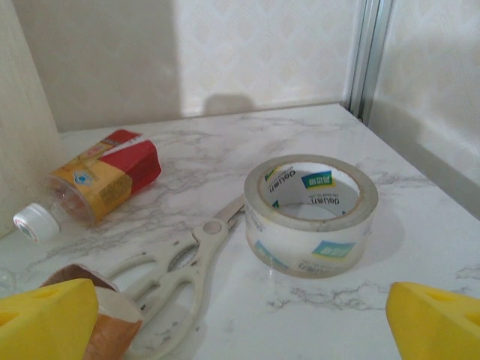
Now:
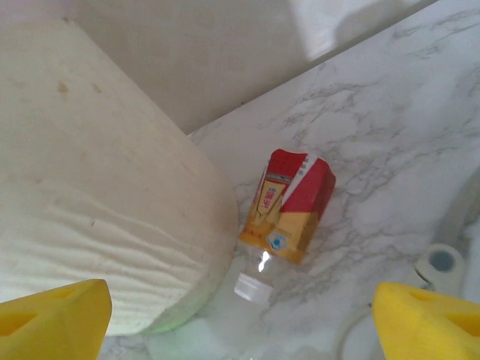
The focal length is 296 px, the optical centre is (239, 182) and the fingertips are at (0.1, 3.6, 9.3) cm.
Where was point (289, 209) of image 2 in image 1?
[107, 161]
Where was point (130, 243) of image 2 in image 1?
out of view
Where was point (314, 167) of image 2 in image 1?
[143, 144]
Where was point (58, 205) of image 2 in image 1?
out of view
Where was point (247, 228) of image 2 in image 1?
[61, 166]
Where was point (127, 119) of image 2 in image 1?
out of view
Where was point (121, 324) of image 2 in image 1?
out of view
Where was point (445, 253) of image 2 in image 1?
[216, 224]
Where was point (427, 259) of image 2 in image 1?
[203, 226]
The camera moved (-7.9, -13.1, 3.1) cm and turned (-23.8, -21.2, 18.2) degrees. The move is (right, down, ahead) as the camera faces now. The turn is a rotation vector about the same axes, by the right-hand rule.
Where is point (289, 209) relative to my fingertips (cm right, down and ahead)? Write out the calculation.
Match in image 1: (107, 161)
Lens distortion: small
With the camera's turn undone = (107, 161) rotated by (23.8, 21.2, -18.2) degrees = (198, 63)
Shift in y = 63 - 209 = -146 px
Pixels from centre = 63 - 182 = -119 px
Depth = (focal length * move down - pixels from centre * move ahead) / shift = (296 * (-13.1) - (-119) * 3.1) / (-146) = (-3877.6 - (-368.9)) / (-146) = -3508.7 / (-146) = 24.0 cm
Right of the camera = (x - centre x) * depth / focal length = (289 - 239) * 24.0 / 296 = 4.1 cm
Down from the camera = (y - centre y) * depth / focal length = (209 - 182) * 24.0 / 296 = 2.2 cm
From the fingertips = (right, down, depth) - fingertips = (4.1, 2.2, 24.0) - (0.1, 3.6, 9.3) = (4.0, -1.4, 14.7) cm
Is that point where the fingertips would close? no
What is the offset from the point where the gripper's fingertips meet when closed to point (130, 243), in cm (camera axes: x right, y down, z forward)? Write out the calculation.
Match in image 1: out of view, so can't triangulate
Depth by eye ~ 20.3 cm
Right of the camera = (x - centre x) * depth / focal length = (130 - 239) * 20.3 / 296 = -7.5 cm
Down from the camera = (y - centre y) * depth / focal length = (243 - 182) * 20.3 / 296 = 4.2 cm
From the fingertips = (right, down, depth) - fingertips = (-7.5, 4.2, 20.3) - (0.1, 3.6, 9.3) = (-7.6, 0.6, 11.0) cm
Is that point where the fingertips would close? no
